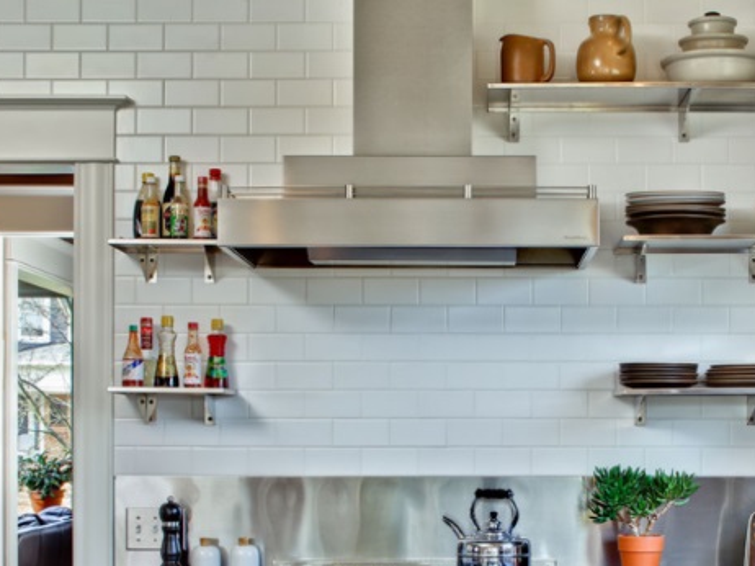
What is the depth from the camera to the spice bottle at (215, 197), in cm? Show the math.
Opposite edges: (212, 167), (218, 237)
True span parallel to the image plane ≈ 20.5 cm
Span in the image = √((218 - 212)² + (237 - 167)²) = 70 px
Focal length ≈ 1290 px
Distance from the camera = focal length × true span / span in the image = 1290 × 20.5 / 70 = 377.8 cm
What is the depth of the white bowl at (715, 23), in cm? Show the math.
Opposite edges: (687, 24), (737, 22)
True span parallel to the image plane ≈ 14.4 cm
Span in the image = √((737 - 687)² + (24 - 22)²) = 50 px
Distance from the camera = focal length × true span / span in the image = 1290 × 14.4 / 50 = 371.5 cm
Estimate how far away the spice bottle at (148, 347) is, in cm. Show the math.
Opposite edges: (145, 316), (150, 386)
True span parallel to the image plane ≈ 20.9 cm
Span in the image = √((150 - 145)² + (386 - 316)²) = 70 px
Distance from the camera = focal length × true span / span in the image = 1290 × 20.9 / 70 = 385.2 cm
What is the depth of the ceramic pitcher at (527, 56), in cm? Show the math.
Opposite edges: (499, 58), (556, 58)
True span parallel to the image plane ≈ 16.5 cm
Span in the image = 556 - 499 = 57 px
Distance from the camera = focal length × true span / span in the image = 1290 × 16.5 / 57 = 373.4 cm
